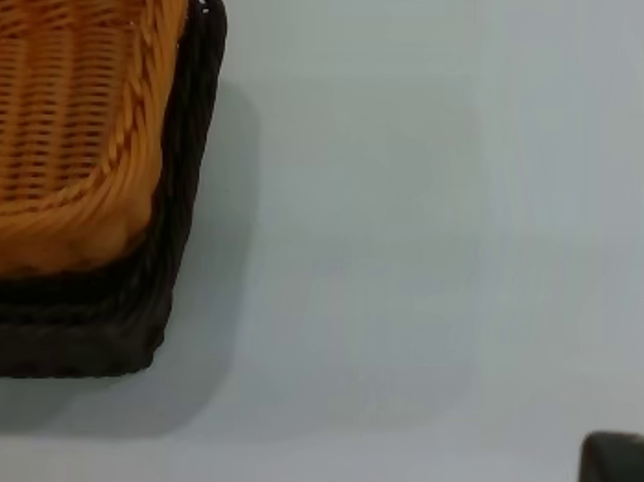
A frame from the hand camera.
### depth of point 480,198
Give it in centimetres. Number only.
55.9

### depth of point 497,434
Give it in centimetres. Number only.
49.4

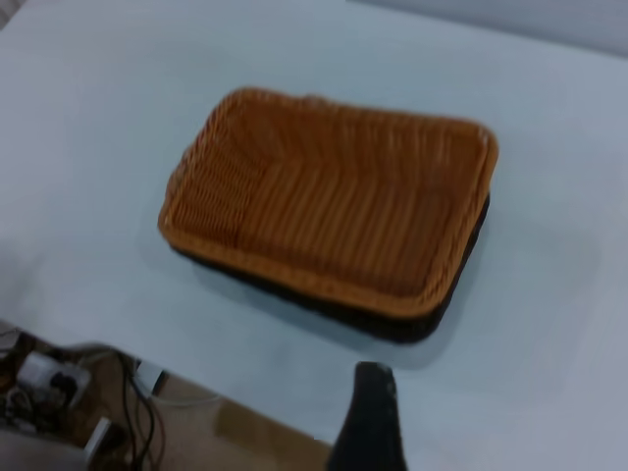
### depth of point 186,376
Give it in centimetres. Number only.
65.3

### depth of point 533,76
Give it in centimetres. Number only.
74.3

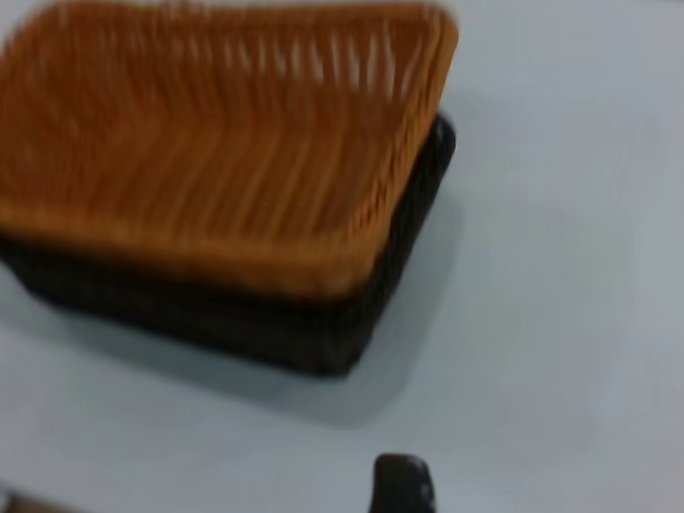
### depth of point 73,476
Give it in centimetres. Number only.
51.3

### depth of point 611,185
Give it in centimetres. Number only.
62.7

